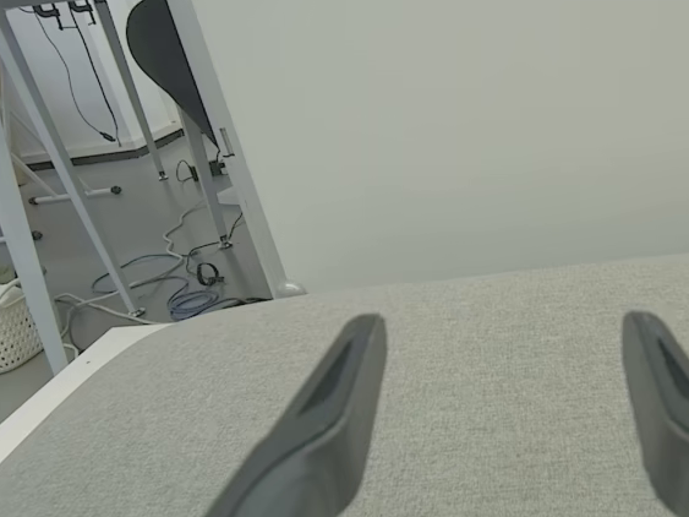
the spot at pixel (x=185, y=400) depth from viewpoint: 425 millimetres.
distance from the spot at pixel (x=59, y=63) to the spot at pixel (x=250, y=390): 2588 millimetres.
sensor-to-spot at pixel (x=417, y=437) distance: 311 millimetres.
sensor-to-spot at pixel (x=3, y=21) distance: 1350 millimetres.
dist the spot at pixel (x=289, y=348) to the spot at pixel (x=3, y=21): 1218 millimetres.
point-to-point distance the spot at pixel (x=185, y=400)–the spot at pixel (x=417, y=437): 181 millimetres.
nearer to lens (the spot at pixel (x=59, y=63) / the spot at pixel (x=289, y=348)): The spot at pixel (x=289, y=348).
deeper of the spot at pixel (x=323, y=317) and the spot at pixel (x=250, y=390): The spot at pixel (x=323, y=317).
